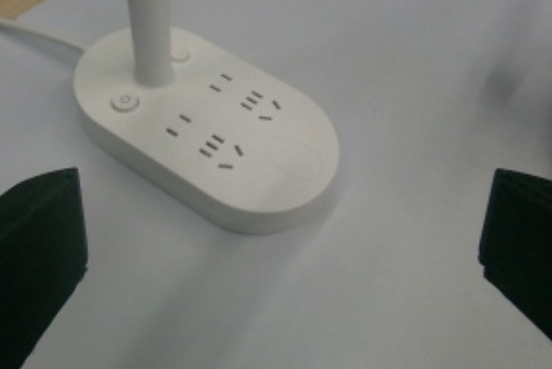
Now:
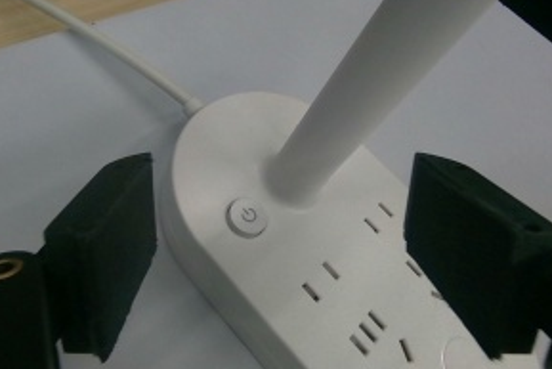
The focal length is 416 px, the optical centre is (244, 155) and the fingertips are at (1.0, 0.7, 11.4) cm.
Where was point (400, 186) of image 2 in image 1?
[238, 61]
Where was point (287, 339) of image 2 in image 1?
[157, 158]
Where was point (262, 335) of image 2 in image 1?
[143, 161]
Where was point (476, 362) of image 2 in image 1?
[287, 148]
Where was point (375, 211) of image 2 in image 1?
[218, 79]
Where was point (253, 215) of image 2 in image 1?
[127, 98]
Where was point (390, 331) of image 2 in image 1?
[227, 142]
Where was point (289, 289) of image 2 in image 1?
[157, 134]
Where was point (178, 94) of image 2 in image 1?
[77, 46]
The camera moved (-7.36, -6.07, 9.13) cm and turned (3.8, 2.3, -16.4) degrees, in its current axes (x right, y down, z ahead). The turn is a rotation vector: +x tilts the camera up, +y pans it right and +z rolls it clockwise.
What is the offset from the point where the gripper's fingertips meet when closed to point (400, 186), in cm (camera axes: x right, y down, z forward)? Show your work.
Match in image 1: (238, 61)
Lens distortion: small
Corrected for the turn = (238, 61) rotated by (-3.8, -2.3, 16.4) degrees = (244, 89)
Disparity in x = 244 - 400 = -156 px
Pixels from centre = 244 - 244 = 0 px
Depth = (focal length · move right - pixels from centre · move ahead) / disparity = (416 · (-7.36) - 0 · 9.13) / (-156) = (-3061.76 - 0) / (-156) = -3061.76 / (-156) = 19.6 cm
Right of the camera = (x - centre x) · depth / focal length = (400 - 244) · 19.6 / 416 = 7.4 cm
Down from the camera = (y - centre y) · depth / focal length = (186 - 155) · 19.6 / 416 = 1.5 cm
Offset = (right, down, depth) - fingertips = (7.4, 1.5, 19.6) - (1.0, 0.7, 11.4) = (6.4, 0.8, 8.2) cm
Between the fingers? no
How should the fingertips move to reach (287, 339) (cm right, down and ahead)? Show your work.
Match in image 1: (157, 158)
Lens distortion: small
Corrected for the turn = (157, 158) rotated by (-3.8, -2.3, 16.4) degrees = (138, 158)
Disparity in y = 158 - 339 = -181 px
Pixels from centre = 158 - 155 = 3 px
Depth = (focal length · move down - pixels from centre · move ahead) / disparity = (416 · (-6.07) - 3 · 9.13) / (-181) = (-2525.12 - 27.39) / (-181) = -2552.51 / (-181) = 14.1 cm
Right of the camera = (x - centre x) · depth / focal length = (287 - 244) · 14.1 / 416 = 1.5 cm
Down from the camera = (y - centre y) · depth / focal length = (339 - 155) · 14.1 / 416 = 6.2 cm
Offset = (right, down, depth) - fingertips = (1.5, 6.2, 14.1) - (1.0, 0.7, 11.4) = (0.5, 5.5, 2.7) cm
Between the fingers? no
